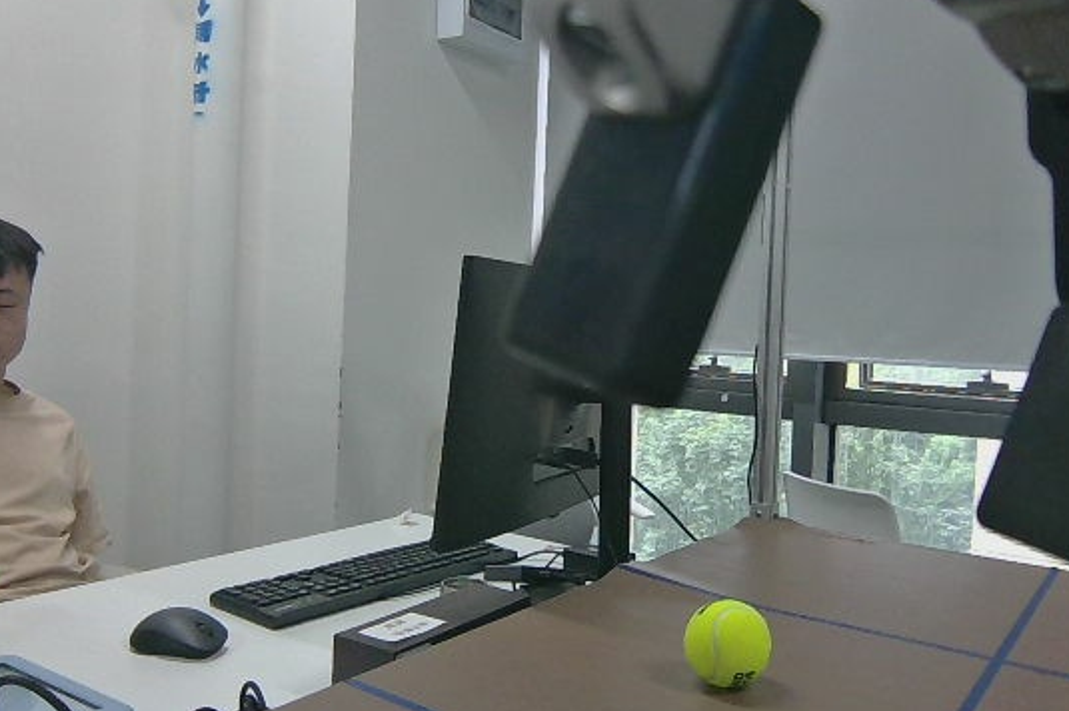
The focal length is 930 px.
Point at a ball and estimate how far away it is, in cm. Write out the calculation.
Location: (726, 638)
Opposite edges: (727, 600), (727, 688)
Size in the image = 688 − 600 = 88 px
Real size ≈ 6.6 cm
Depth = focal length × real size / size in the image = 930 × 6.6 / 88 = 69.8 cm
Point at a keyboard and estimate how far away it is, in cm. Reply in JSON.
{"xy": [276, 602], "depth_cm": 114.3}
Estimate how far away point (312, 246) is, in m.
2.29
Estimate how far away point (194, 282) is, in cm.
231.0
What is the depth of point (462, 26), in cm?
246.0
